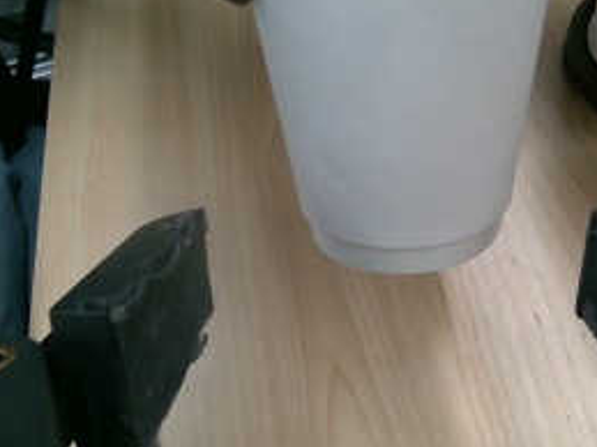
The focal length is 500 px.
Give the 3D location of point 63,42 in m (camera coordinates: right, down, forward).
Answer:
(-0.141, -0.110, 0.316)

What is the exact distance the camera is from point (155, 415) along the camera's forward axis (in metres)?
0.077

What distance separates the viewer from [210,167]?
9.84 inches

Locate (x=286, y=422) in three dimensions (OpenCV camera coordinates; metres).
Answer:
(-0.004, 0.074, 0.188)

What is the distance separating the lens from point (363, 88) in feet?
0.386

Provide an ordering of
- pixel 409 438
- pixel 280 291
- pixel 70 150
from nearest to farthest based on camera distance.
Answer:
pixel 409 438 → pixel 280 291 → pixel 70 150

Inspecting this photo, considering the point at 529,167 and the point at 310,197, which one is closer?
the point at 310,197

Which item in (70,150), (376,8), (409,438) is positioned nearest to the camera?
(376,8)

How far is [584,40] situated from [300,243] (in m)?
0.165

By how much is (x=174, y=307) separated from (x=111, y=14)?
293 millimetres

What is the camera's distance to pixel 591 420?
16.5cm

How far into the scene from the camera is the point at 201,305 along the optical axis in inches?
3.65

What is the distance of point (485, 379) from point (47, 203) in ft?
0.718

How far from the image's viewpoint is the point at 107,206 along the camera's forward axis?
25.2 centimetres

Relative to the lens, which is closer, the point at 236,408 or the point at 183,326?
the point at 183,326

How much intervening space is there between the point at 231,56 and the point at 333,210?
17.1 cm

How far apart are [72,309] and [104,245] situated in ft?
0.606

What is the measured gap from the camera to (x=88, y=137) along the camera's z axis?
276mm

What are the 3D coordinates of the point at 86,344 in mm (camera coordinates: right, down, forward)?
(-27, 16, 68)

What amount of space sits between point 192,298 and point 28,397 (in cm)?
3.1

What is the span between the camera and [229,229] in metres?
0.231

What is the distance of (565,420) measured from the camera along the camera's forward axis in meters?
0.167

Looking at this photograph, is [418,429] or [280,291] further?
[280,291]
